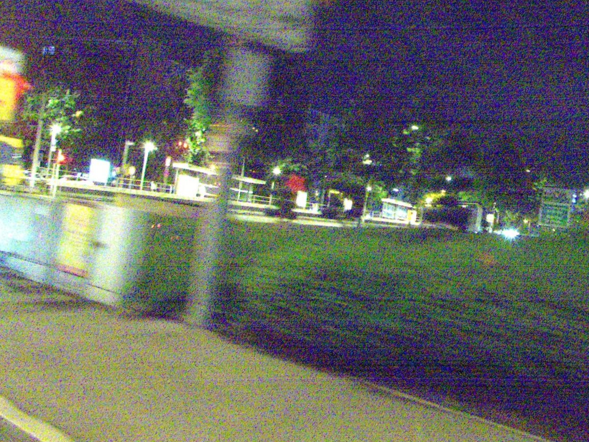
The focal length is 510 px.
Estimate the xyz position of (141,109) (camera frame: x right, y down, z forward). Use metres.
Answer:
(-22.93, -16.30, 82.73)

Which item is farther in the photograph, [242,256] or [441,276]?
[242,256]

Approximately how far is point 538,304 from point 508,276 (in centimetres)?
44

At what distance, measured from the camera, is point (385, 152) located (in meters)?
40.0

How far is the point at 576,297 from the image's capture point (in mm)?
3973

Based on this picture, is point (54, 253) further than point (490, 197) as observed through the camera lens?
No

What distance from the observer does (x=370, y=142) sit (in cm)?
3993

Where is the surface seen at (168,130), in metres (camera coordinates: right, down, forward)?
(-15.08, -10.59, 65.82)

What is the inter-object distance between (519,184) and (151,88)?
57.0 meters

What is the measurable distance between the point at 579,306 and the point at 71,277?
20.0 ft

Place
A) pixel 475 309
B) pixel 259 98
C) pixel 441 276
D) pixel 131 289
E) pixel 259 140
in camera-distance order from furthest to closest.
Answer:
pixel 259 140 > pixel 131 289 > pixel 259 98 > pixel 441 276 > pixel 475 309

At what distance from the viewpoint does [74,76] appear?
189 ft

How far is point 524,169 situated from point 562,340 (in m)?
64.5

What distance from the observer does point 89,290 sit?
6807 mm

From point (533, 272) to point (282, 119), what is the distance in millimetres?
26657

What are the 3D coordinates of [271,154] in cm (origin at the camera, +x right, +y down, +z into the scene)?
(-128, -388, 3192)

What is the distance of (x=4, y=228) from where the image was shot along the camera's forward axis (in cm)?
826

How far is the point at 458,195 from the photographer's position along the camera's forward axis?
12260 mm

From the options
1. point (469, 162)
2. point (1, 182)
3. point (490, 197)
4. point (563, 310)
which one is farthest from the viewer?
point (490, 197)

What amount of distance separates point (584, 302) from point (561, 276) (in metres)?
0.29

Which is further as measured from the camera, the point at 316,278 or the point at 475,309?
the point at 316,278

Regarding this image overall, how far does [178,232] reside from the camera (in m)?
11.8

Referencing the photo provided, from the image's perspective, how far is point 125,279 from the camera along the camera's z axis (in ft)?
21.5
